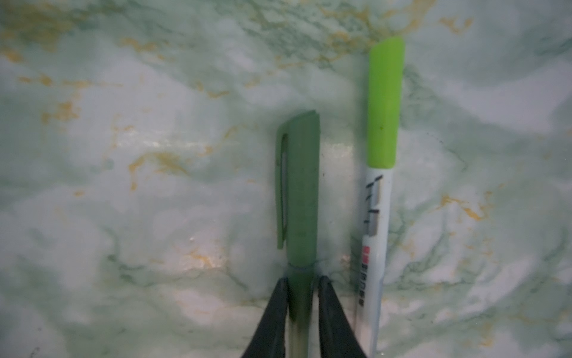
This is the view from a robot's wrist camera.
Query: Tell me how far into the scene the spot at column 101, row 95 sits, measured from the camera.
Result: 2.9 inches
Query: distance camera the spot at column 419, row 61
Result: 3.2 inches
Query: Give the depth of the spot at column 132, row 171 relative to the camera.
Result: 3.1 inches
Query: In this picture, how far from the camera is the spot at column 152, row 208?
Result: 3.3 inches
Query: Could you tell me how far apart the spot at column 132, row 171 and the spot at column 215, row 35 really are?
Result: 2.3 inches
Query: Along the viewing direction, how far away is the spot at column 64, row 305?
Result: 3.4 inches
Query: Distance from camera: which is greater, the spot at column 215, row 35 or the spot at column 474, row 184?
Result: The spot at column 474, row 184
